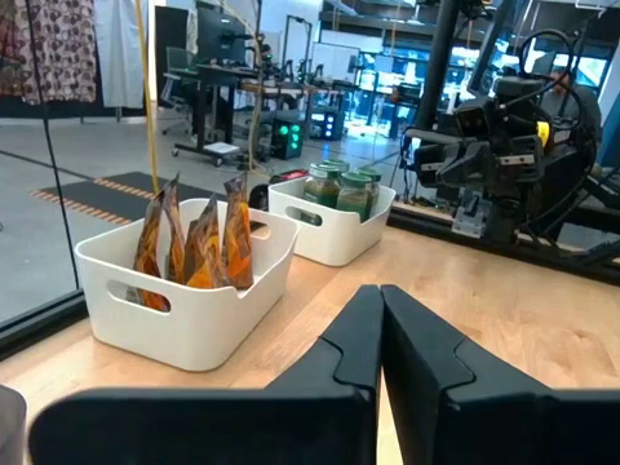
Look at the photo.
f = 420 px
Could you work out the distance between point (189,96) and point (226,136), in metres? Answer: Roughly 0.6 metres
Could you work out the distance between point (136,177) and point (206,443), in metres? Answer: Roughly 3.9 metres
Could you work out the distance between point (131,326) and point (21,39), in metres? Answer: Roughly 4.9 metres
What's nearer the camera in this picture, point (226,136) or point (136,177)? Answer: Point (136,177)
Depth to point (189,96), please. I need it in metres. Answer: Roughly 4.9 metres
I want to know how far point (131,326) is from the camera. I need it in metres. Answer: Roughly 0.3 metres
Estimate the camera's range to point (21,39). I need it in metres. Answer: Roughly 4.1 metres
